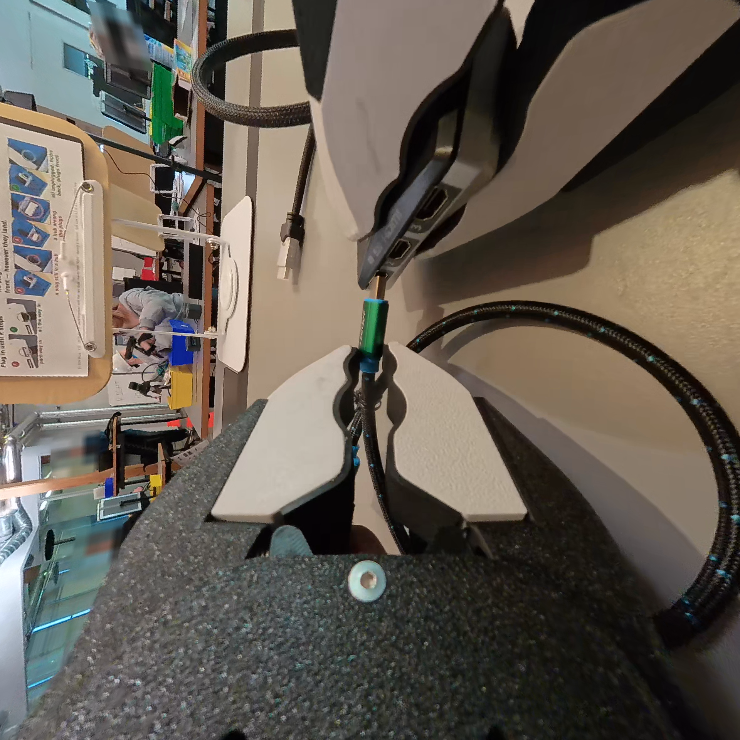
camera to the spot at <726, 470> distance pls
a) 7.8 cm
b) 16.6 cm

a)

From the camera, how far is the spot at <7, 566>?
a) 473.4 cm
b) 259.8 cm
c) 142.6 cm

a)

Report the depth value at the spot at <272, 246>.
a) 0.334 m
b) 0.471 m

a)

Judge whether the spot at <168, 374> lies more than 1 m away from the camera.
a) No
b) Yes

b)

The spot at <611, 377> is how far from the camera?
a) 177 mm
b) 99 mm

b)

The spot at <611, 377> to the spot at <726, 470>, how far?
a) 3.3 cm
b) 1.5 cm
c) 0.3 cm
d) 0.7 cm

a)

